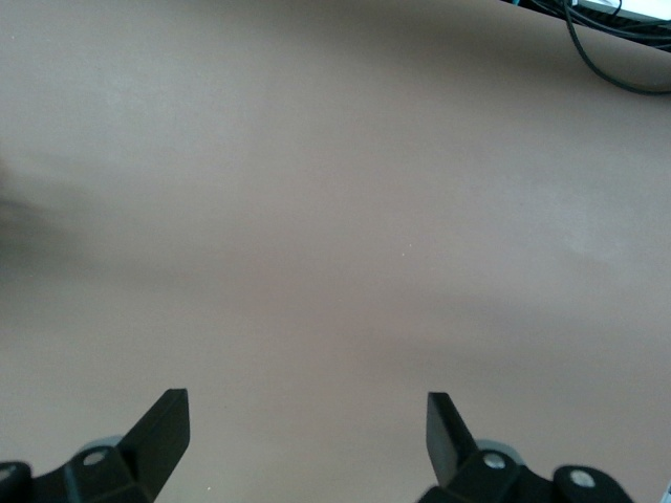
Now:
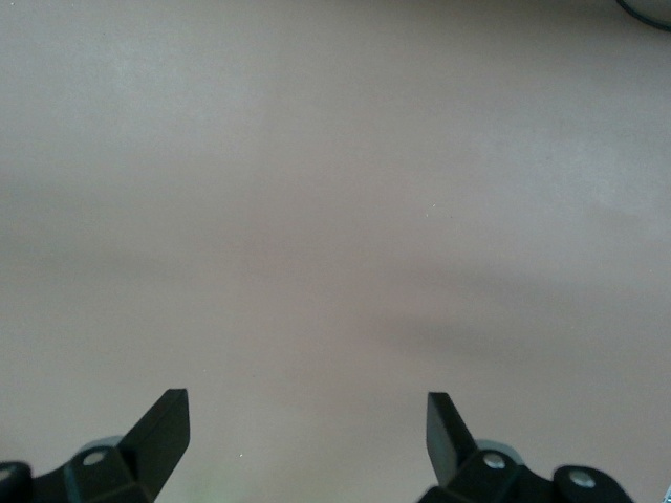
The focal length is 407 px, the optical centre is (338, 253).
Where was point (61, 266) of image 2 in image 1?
[39, 289]
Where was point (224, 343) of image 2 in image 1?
[198, 372]
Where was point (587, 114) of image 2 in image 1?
[559, 164]
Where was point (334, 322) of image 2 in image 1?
[309, 356]
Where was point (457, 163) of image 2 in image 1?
[434, 206]
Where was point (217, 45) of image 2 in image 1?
[206, 84]
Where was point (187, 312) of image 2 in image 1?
[162, 340]
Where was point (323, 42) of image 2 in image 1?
[308, 85]
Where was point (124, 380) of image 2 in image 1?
[94, 407]
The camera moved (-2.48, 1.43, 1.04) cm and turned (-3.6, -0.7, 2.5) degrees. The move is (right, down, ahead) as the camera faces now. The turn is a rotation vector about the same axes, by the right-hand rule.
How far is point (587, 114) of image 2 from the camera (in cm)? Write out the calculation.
Match in image 1: (559, 164)
Lens distortion: small
Without the rotation = (559, 164) rotated by (3.6, 0.7, -2.5) degrees = (564, 126)
Shift in x = 564 − 587 = -23 px
Pixels from centre = 564 − 338 = 226 px
Depth = (focal length × move right − pixels from centre × move ahead) ÷ shift = (407 × (-2.48) − 226 × 1.04) ÷ (-23) = (-1009.36 − 235.04) ÷ (-23) = -1244.4 ÷ (-23) = 54.1 cm
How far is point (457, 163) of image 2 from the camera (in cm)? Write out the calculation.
Match in image 1: (434, 206)
Lens distortion: small
Without the rotation = (434, 206) rotated by (3.6, 0.7, -2.5) degrees = (437, 175)
Shift in x = 437 − 457 = -20 px
Pixels from centre = 437 − 338 = 99 px
Depth = (focal length × move right − pixels from centre × move ahead) ÷ shift = (407 × (-2.48) − 99 × 1.04) ÷ (-20) = (-1009.36 − 102.96) ÷ (-20) = -1112.32 ÷ (-20) = 55.6 cm
